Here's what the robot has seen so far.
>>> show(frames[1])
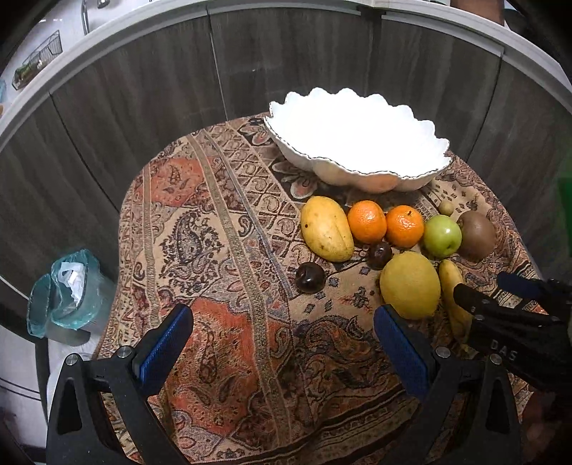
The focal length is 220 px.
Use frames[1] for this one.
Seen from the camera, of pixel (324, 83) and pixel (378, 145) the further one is pixel (324, 83).
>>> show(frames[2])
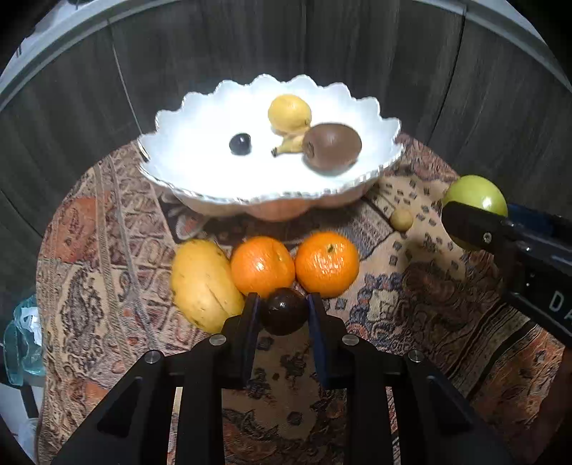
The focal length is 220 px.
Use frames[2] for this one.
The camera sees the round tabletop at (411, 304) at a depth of 15 centimeters.
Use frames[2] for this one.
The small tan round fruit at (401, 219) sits 18 centimeters from the camera.
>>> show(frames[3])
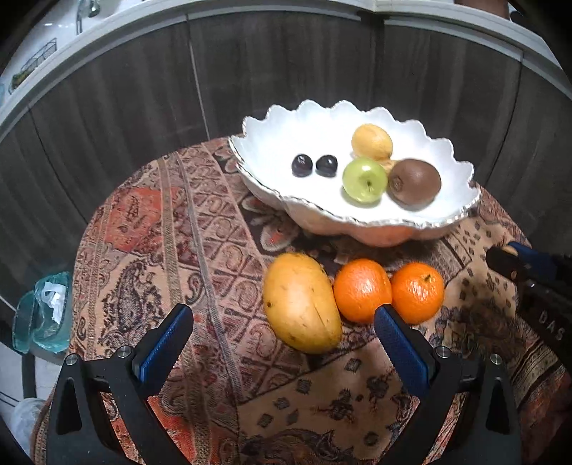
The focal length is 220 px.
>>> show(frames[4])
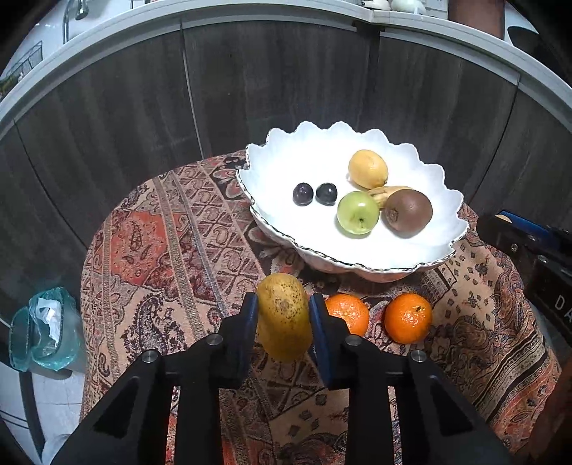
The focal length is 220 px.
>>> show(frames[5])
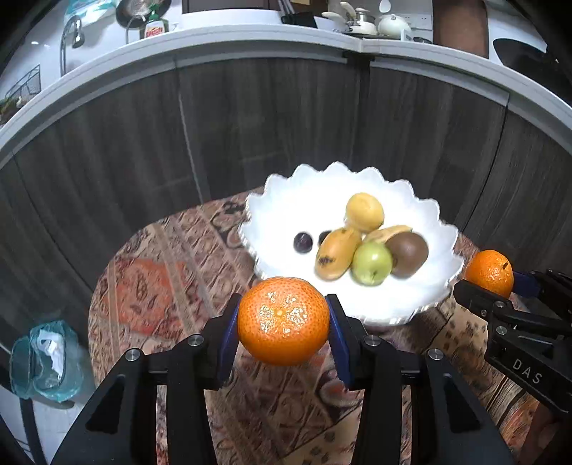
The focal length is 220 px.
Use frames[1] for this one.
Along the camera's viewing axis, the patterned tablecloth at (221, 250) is 23 centimeters out.
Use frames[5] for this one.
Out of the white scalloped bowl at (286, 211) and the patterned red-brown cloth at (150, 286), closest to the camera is the patterned red-brown cloth.
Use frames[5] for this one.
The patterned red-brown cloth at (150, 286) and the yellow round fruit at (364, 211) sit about 31 centimeters from each other.
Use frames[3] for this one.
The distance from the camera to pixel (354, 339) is 14 centimeters.
